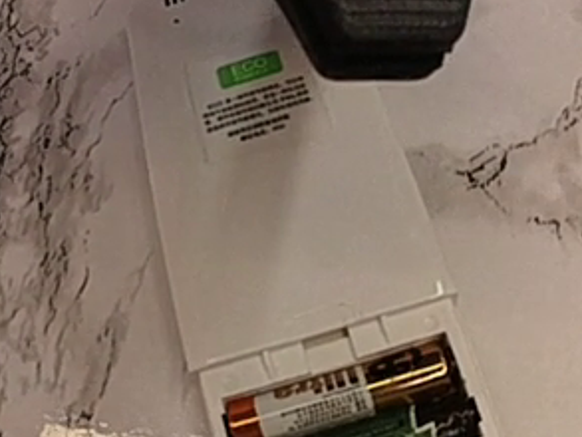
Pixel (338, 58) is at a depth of 3 inches.
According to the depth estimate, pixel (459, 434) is 5 inches from the camera.
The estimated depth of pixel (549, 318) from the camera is 5 inches.
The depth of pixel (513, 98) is 6 inches.
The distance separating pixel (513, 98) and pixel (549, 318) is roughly 2 inches.
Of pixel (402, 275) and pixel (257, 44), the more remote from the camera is pixel (257, 44).
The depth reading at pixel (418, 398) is 5 inches.
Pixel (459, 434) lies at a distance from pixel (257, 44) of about 4 inches.
